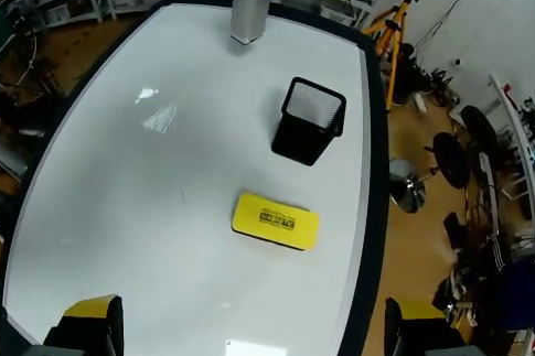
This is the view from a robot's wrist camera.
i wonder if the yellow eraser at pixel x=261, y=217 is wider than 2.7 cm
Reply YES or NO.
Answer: YES
